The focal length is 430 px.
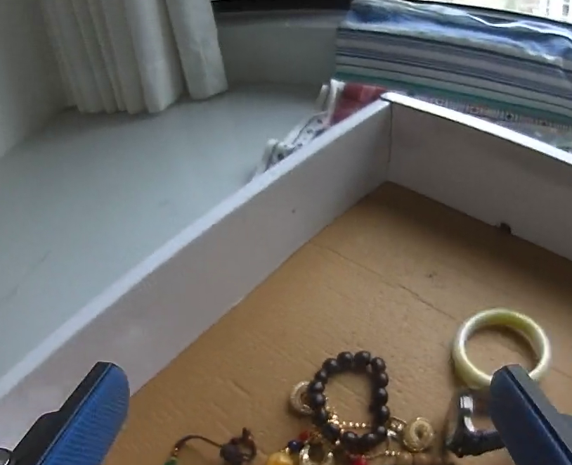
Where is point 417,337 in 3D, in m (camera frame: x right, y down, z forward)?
(0.103, 0.082, 0.323)

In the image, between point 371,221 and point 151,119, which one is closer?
point 371,221

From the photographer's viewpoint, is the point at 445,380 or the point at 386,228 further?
the point at 386,228

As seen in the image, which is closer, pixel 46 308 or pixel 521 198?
pixel 521 198

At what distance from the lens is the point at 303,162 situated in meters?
0.352

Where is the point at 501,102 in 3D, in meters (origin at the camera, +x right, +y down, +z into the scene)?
(0.311, -0.192, 0.557)

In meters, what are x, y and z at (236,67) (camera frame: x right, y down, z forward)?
(-0.092, -0.299, 0.749)

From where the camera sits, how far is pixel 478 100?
0.572m

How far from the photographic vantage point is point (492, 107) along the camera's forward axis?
564 millimetres

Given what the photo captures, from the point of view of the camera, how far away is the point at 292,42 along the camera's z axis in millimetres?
677

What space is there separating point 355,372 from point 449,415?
0.260 feet

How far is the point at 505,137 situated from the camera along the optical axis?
348 mm

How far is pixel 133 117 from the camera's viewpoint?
734 mm

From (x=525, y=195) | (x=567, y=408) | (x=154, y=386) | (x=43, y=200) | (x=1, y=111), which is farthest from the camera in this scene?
(x=1, y=111)

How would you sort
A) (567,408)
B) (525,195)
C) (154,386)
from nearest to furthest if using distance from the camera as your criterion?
(567,408) < (154,386) < (525,195)

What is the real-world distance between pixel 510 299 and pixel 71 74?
820 millimetres

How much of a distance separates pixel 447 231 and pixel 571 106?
325 mm

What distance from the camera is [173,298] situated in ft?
0.992

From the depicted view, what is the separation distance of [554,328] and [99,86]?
80.1 centimetres

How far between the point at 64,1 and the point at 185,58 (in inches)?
10.46

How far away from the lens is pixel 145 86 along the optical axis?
699 mm

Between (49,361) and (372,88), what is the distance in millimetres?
536

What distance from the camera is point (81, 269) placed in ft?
1.464
